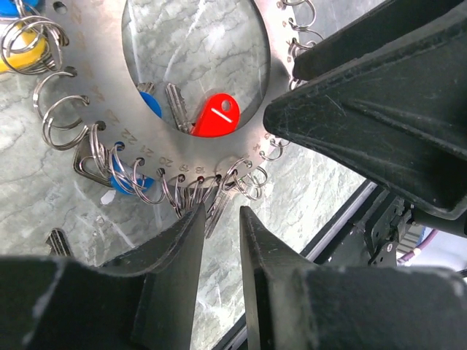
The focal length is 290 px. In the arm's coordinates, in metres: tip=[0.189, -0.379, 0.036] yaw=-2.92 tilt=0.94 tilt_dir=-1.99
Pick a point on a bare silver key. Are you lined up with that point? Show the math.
Bare silver key: pixel (172, 91)
Where the gripper would land if it went straight down: (201, 203)
Offset right in the image ≈ -0.016 m
Offset up in the image ≈ 0.060 m
Image right, in the arm's axes = (cos(yaw), sin(yaw)) = (cos(-2.92), sin(-2.92)) = (-0.976, -0.220)
Image up, in the arm's axes = (-sin(yaw), cos(yaw)) = (0.220, -0.976)
Move = offset right * image right + offset up * image up = -0.016 * (-0.976, -0.220) + 0.060 * (0.220, -0.976) = (0.029, -0.055) m
Goal = tip + move = (0.189, -0.379) + (0.029, -0.055) = (0.218, -0.434) m
Distance to move = sqrt(0.029^2 + (-0.055)^2) = 0.062 m
Lined up (within 0.02 m)? 0.062 >= 0.02, so no
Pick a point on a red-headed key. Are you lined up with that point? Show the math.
Red-headed key: pixel (220, 118)
Where the gripper would land if it went straight down: (201, 203)
Offset right in the image ≈ 0.008 m
Offset up in the image ≈ 0.047 m
Image right, in the arm's axes = (cos(yaw), sin(yaw)) = (cos(-2.92), sin(-2.92)) = (-0.976, -0.220)
Image up, in the arm's axes = (-sin(yaw), cos(yaw)) = (0.220, -0.976)
Move = offset right * image right + offset up * image up = 0.008 * (-0.976, -0.220) + 0.047 * (0.220, -0.976) = (0.003, -0.048) m
Goal = tip + move = (0.189, -0.379) + (0.003, -0.048) = (0.192, -0.427) m
Distance to move = sqrt(0.003^2 + (-0.048)^2) = 0.048 m
Lined up (within 0.02 m)? 0.048 >= 0.02, so no
